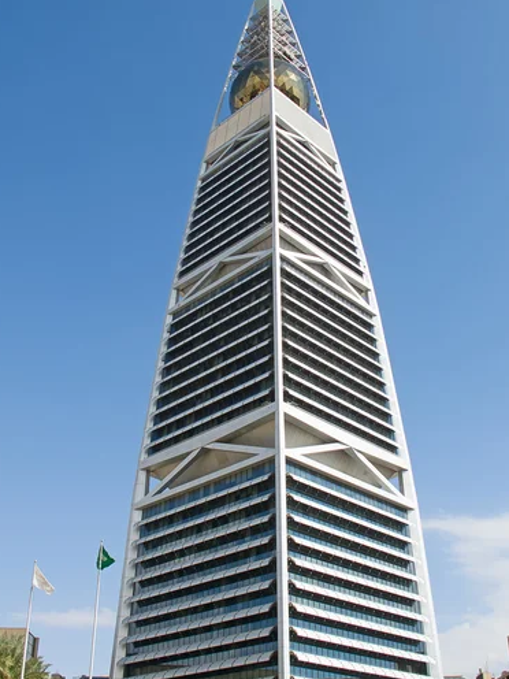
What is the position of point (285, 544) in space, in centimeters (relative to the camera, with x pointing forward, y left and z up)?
(7890, -306, -2038)

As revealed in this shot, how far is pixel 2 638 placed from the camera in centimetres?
6858

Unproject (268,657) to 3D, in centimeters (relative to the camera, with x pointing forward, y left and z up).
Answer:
(7436, -135, -2984)

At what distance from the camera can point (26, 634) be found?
53.4 m

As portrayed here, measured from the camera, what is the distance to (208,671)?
79.5m

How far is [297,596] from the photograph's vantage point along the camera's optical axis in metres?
79.1

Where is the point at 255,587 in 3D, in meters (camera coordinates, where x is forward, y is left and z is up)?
(79.04, -0.08, -24.76)

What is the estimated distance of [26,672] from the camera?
65.0 meters

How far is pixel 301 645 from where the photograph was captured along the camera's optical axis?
76.6 metres

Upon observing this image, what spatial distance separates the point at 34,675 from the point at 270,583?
23.4m

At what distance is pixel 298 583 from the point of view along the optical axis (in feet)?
255

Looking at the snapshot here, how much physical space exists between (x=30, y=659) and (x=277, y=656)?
22152 mm

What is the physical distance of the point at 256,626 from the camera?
77702 millimetres

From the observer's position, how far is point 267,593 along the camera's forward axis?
7883 cm

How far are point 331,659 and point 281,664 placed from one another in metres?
7.57
